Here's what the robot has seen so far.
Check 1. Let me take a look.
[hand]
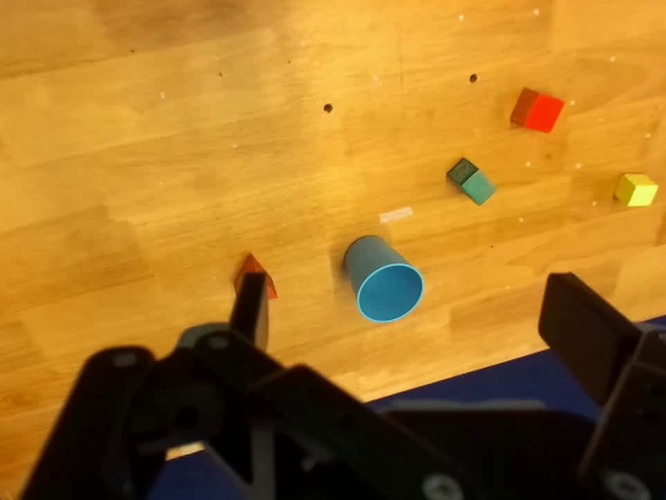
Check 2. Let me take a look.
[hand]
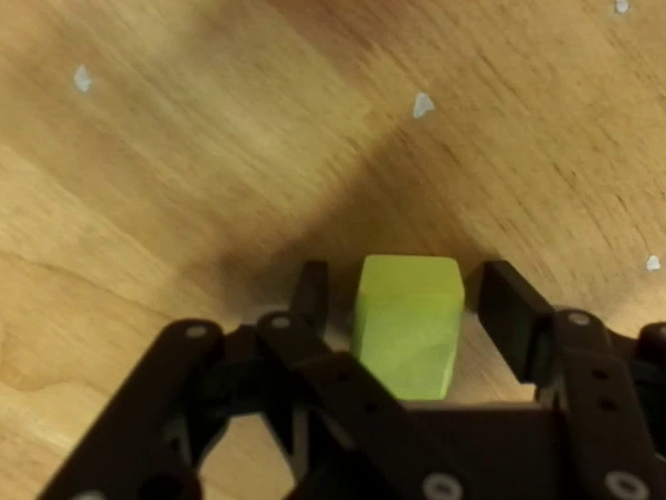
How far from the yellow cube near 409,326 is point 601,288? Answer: ~7.3 centimetres
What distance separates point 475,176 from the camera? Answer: ~15.4 centimetres
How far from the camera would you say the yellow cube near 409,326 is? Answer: ~14.5 centimetres
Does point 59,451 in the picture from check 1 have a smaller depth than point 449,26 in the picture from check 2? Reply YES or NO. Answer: YES
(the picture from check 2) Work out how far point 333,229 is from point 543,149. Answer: ~6.6 centimetres
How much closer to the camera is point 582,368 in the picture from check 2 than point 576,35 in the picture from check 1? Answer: 47.8 centimetres
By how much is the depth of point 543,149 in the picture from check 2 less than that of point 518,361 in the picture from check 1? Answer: 72.2 centimetres
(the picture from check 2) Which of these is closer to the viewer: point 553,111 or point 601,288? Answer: point 553,111
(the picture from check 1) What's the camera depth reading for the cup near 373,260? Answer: ~58.1 centimetres
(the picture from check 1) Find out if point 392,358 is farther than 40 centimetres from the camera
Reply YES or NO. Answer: YES
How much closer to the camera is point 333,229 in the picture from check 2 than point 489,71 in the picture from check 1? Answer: 41.6 centimetres
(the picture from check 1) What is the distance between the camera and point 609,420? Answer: ~8.6 centimetres
